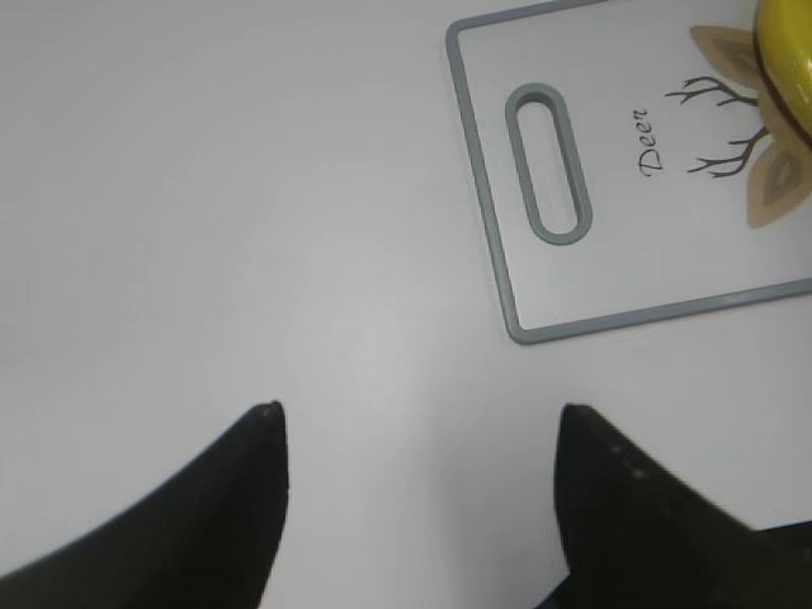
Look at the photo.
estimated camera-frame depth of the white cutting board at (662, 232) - 39.6 centimetres
